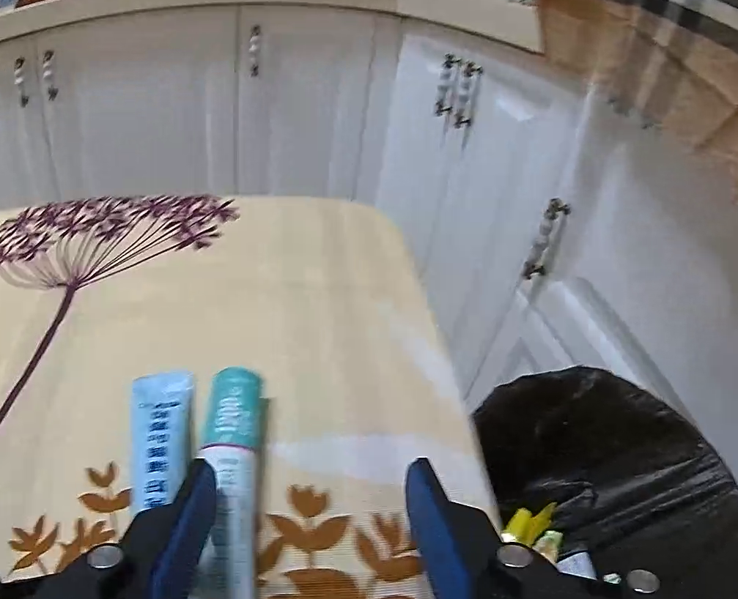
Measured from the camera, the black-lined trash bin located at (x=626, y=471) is 30.5 cm away.
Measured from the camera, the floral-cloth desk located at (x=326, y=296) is 20.9 cm away.
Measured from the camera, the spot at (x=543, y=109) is 53.3 cm away.
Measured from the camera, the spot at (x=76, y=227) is 23.2 cm away.
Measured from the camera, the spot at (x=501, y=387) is 28.5 cm away.
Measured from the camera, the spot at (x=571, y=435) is 32.1 cm away.
